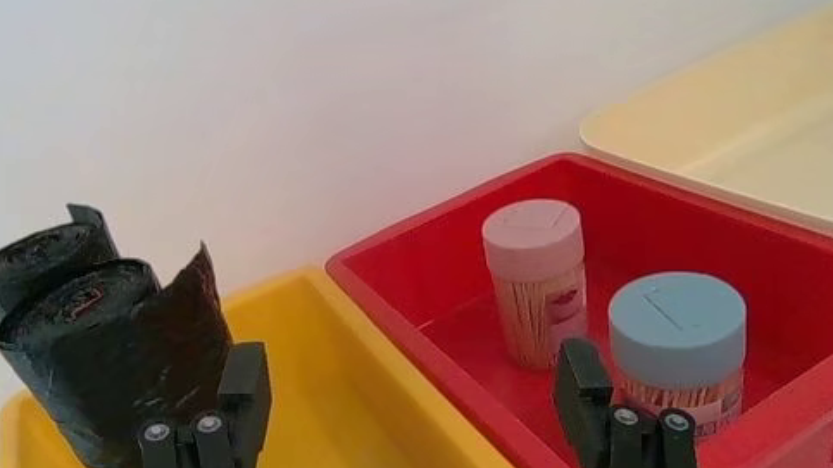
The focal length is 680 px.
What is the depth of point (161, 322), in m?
0.197
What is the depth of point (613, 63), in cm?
52.8
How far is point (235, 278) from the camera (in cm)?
45.9
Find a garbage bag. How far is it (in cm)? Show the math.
Location: (106, 351)
Edge pixels: (48, 412), (216, 287)
Span in pixels = √((216 − 48)² + (412 − 287)²) = 209 px
Physical span ≈ 6.1 cm
Depth = focal length × physical span ÷ span in pixels = 680 × 6.1 ÷ 209 = 19.8 cm
